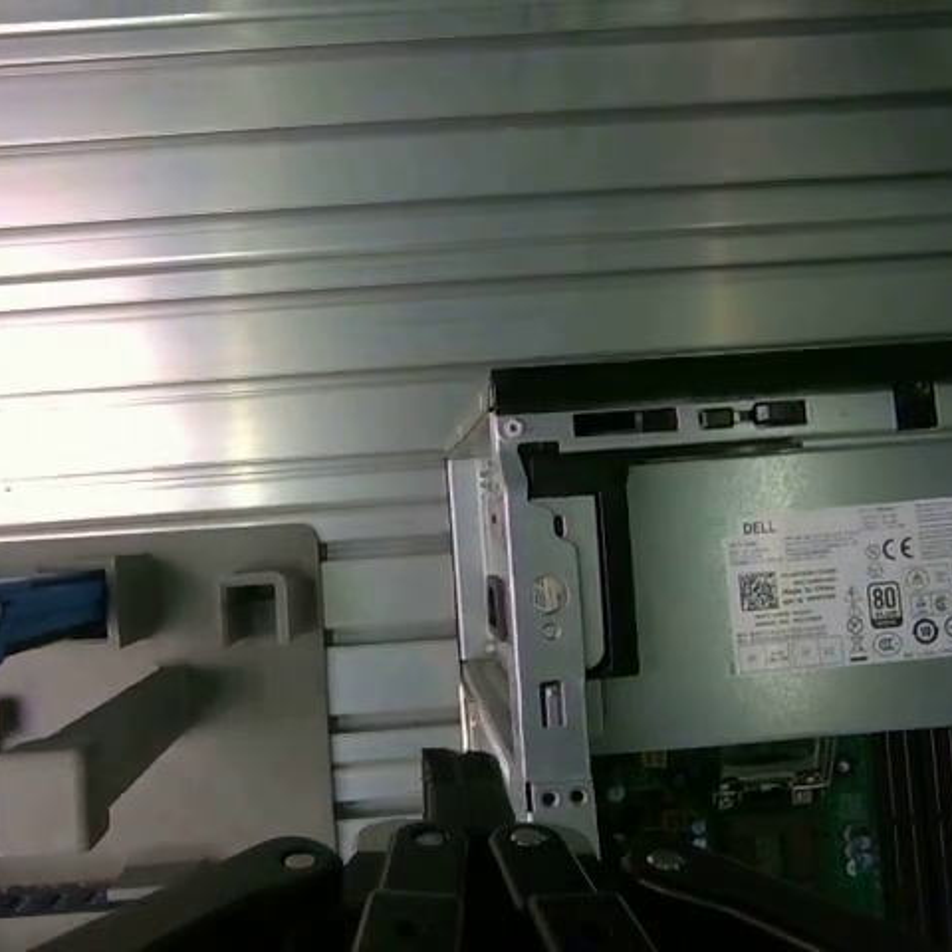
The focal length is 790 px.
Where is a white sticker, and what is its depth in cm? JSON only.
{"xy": [843, 595], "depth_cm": 20.8}
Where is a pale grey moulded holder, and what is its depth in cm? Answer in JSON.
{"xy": [70, 774], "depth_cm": 21.6}
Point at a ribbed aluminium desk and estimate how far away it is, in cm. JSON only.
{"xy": [367, 238], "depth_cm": 37.2}
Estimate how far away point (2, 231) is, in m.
0.369
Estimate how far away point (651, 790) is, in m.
0.342
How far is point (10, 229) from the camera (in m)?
0.369
